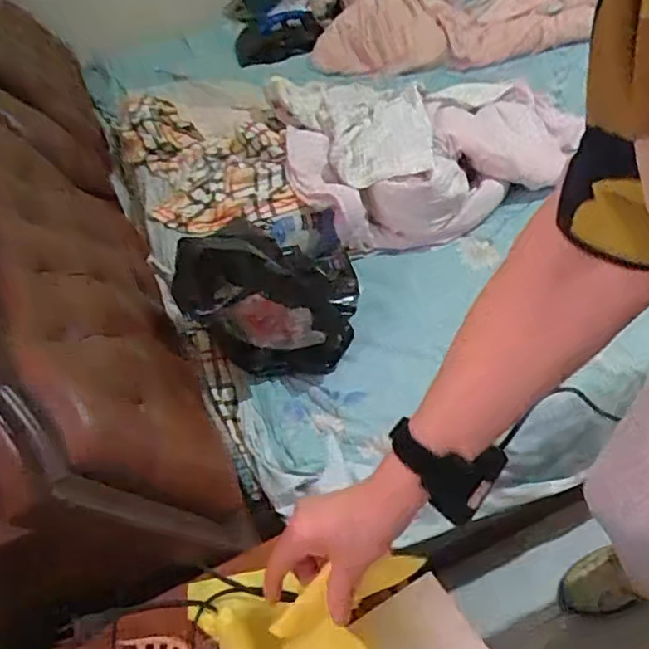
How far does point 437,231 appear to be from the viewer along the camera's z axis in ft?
3.339

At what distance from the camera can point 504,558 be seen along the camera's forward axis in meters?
1.114

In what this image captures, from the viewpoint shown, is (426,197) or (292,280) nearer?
(292,280)

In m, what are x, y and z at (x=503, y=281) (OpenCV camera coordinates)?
(0.121, -0.029, 0.407)

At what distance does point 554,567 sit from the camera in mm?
1125

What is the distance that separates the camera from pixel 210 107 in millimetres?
1241

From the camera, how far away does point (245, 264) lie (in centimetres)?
80.6

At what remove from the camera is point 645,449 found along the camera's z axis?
57.5 cm

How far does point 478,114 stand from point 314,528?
37.82 inches

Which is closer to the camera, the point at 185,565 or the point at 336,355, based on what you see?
the point at 185,565

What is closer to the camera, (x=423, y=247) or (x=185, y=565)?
(x=185, y=565)

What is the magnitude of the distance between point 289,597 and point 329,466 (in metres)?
0.261

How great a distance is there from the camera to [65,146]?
1.158m

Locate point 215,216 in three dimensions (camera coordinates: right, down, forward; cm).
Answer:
(-18.3, -18.2, 100.9)

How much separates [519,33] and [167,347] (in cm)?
127.2

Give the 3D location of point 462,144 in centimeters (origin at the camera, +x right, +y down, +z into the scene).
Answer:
(24.0, -31.2, 104.4)

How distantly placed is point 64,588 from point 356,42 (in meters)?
1.563

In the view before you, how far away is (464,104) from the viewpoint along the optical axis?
118.8 centimetres

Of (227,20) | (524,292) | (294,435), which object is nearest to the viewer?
(524,292)

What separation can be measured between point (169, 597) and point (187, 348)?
35.9 centimetres

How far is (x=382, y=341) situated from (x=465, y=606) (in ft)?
1.860

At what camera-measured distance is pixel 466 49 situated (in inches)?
59.26

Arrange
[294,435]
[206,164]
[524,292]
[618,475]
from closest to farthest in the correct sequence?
1. [524,292]
2. [618,475]
3. [294,435]
4. [206,164]
